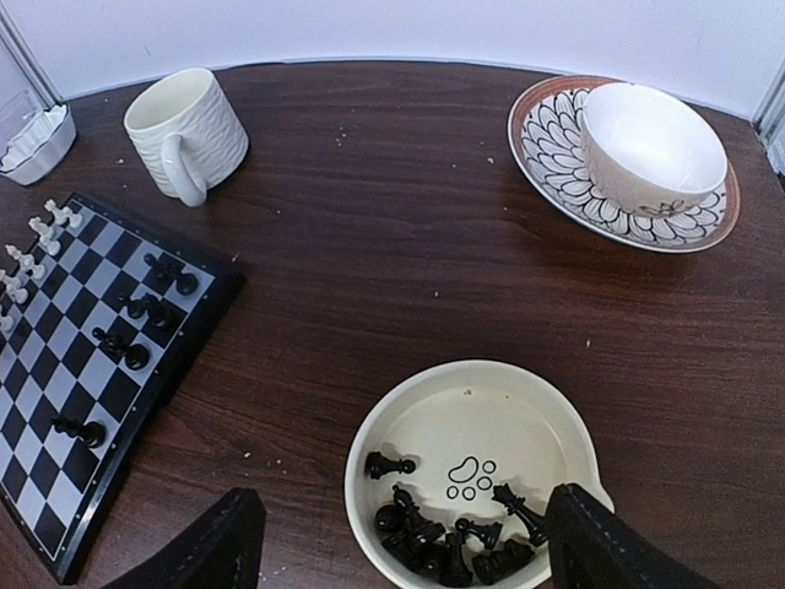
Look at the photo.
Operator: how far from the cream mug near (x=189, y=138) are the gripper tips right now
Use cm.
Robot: 32.4 centimeters
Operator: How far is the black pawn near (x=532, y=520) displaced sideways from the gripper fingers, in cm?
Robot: 6.8 centimeters right
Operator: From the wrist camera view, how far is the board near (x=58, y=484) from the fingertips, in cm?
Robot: 29.0 centimeters
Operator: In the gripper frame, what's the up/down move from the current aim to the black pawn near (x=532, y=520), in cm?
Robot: 9.6 centimeters down
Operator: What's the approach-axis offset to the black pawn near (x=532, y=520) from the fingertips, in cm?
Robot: 6.0 centimeters
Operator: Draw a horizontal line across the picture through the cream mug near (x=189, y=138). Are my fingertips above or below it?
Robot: below
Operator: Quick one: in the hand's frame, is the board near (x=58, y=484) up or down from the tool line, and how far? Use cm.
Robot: 12.7 centimeters down
